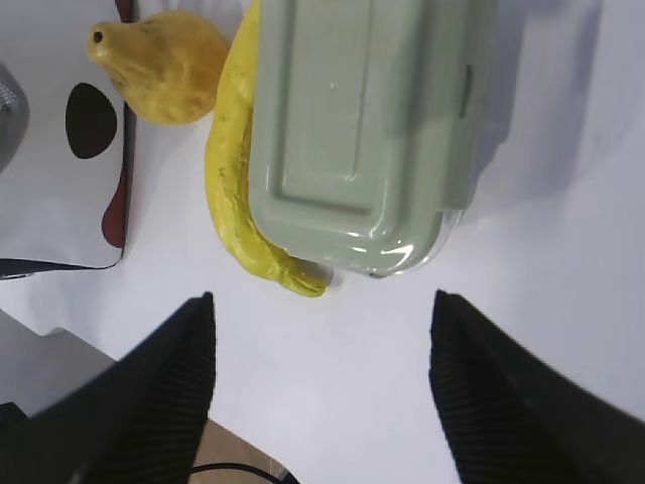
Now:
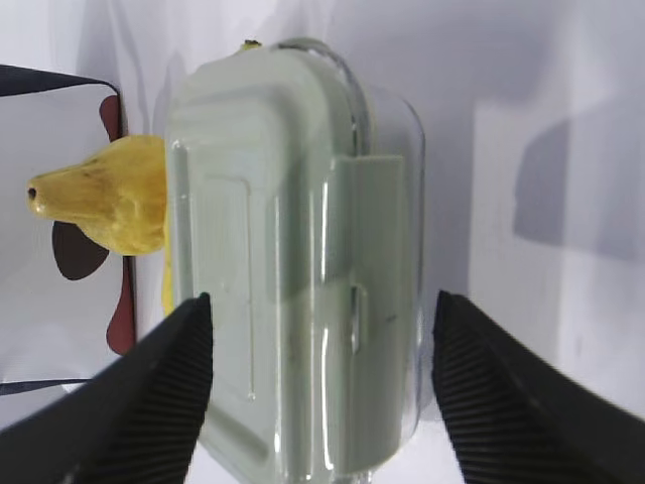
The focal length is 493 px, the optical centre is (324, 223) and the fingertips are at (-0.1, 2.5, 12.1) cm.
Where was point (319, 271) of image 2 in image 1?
[443, 51]
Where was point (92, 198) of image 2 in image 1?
[149, 52]
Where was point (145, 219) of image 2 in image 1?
[191, 83]
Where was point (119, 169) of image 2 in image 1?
[174, 32]
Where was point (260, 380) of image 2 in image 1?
[365, 159]
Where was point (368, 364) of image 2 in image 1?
[469, 128]
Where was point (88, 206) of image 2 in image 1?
[145, 59]
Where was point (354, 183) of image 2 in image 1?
out of view
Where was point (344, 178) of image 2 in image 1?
out of view
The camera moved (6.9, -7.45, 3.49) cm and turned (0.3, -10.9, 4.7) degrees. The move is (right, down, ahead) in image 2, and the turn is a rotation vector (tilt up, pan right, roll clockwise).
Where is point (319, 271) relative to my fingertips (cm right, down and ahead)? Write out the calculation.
In image 1: (443, 51)
Lens distortion: small
Corrected for the turn = (443, 51) rotated by (-0.3, 10.9, -4.7) degrees = (532, 29)
Disparity in y = 29 - 271 = -242 px
Pixels from centre = 29 - 223 = -194 px
Depth = (focal length · move down - pixels from centre · move ahead) / disparity = (493 · (-7.45) - (-194) · 3.49) / (-242) = (-3672.85 - (-677.06)) / (-242) = -2995.79 / (-242) = 12.4 cm
Right of the camera = (x - centre x) · depth / focal length = (319 - 324) · 12.4 / 493 = -0.1 cm
Down from the camera = (y - centre y) · depth / focal length = (271 - 223) · 12.4 / 493 = 1.2 cm
From the fingertips = (right, down, depth) - fingertips = (-0.1, 1.2, 12.4) - (-0.1, 2.5, 12.1) = (0.0, -1.3, 0.3) cm
Between the fingers? maybe
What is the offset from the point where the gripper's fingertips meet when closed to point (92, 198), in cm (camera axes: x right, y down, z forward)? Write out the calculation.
In image 1: (149, 52)
Lens distortion: small
Corrected for the turn = (149, 52) rotated by (-0.3, 10.9, -4.7) degrees = (237, 74)
Disparity in x = 237 - 92 = 145 px
Pixels from centre = 237 - 324 = -87 px
Depth = (focal length · move right - pixels from centre · move ahead) / disparity = (493 · 6.9 - (-87) · 3.49) / 145 = (3401.7 - (-303.63)) / 145 = 3705.33 / 145 = 25.6 cm
Right of the camera = (x - centre x) · depth / focal length = (92 - 324) · 25.6 / 493 = -12.0 cm
Down from the camera = (y - centre y) · depth / focal length = (198 - 223) · 25.6 / 493 = -1.3 cm
From the fingertips = (right, down, depth) - fingertips = (-12.0, -1.3, 25.6) - (-0.1, 2.5, 12.1) = (-11.9, -3.8, 13.5) cm
Between the fingers? no
